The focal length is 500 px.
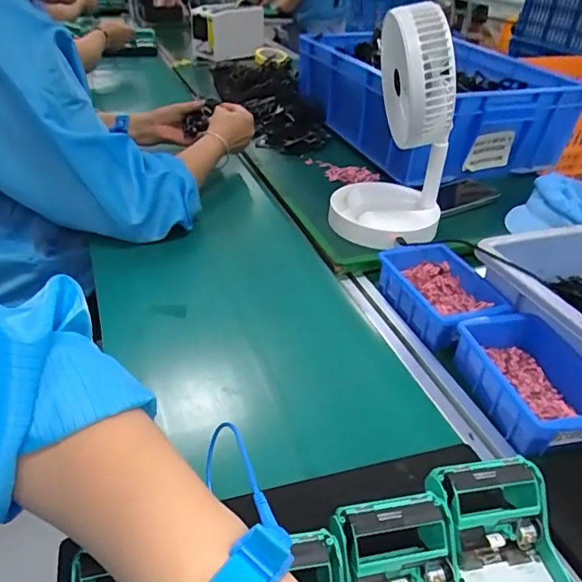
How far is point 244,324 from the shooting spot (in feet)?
2.975

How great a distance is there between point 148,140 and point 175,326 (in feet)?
1.269

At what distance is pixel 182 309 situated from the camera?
2.778 ft

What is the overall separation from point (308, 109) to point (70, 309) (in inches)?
35.96

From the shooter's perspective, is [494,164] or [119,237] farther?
[494,164]

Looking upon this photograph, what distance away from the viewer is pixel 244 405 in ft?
3.210

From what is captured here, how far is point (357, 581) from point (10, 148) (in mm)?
602

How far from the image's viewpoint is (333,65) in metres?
0.971

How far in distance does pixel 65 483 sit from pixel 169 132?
83.1cm

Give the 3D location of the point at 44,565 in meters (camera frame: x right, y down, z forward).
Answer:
(-0.414, 0.461, 0.796)

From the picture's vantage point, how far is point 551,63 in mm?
1354

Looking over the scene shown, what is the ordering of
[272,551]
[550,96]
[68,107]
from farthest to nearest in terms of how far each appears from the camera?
[550,96], [68,107], [272,551]

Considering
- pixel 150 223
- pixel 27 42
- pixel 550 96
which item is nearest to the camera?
pixel 27 42

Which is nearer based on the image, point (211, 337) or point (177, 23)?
point (211, 337)

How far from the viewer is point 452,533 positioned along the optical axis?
0.323 meters

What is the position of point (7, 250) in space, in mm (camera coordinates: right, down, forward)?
(-416, -59, 716)

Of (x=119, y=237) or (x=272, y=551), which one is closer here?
(x=272, y=551)

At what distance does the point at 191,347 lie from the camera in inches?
35.48

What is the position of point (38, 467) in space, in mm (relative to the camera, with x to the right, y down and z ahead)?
(-129, 90, 245)

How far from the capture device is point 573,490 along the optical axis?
0.409 metres

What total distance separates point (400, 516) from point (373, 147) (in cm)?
73.0

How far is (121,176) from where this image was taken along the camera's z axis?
64.5 cm

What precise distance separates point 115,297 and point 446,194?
0.579m
